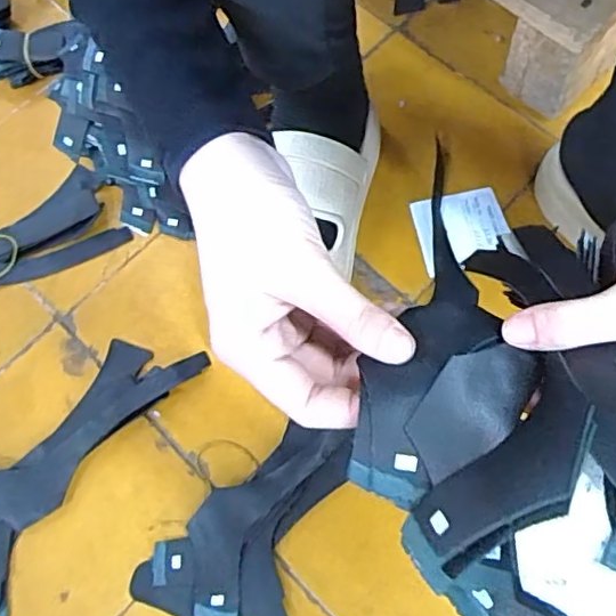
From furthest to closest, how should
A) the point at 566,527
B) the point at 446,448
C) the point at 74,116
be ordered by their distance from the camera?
1. the point at 74,116
2. the point at 446,448
3. the point at 566,527

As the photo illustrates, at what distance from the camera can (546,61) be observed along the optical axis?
0.487m

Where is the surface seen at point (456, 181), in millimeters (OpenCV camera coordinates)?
(129, -109, 539)

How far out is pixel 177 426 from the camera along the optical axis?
49.5cm

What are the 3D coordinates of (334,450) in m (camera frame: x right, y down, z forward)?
(0.020, 0.101, 0.473)

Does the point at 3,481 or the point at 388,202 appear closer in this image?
the point at 3,481

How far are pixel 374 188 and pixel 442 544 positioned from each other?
1.200 feet

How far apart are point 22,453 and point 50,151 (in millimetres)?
260

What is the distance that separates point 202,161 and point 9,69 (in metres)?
0.431

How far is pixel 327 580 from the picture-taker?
1.480ft

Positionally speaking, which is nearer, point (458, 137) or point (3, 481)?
point (3, 481)

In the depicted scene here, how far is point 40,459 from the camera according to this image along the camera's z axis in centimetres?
49.0

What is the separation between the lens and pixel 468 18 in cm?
59.0

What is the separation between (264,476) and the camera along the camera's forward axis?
46.8cm

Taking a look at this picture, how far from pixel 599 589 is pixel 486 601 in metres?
0.040

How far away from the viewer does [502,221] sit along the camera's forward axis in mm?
521

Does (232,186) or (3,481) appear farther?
(3,481)

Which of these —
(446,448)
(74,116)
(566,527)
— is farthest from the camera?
(74,116)

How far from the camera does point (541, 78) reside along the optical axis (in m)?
0.504

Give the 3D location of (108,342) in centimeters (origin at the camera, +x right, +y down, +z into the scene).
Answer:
(-15.6, 2.6, 52.5)

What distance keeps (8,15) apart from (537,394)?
615mm

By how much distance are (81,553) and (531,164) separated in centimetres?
45.9

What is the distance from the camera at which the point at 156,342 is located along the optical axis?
51.7 centimetres
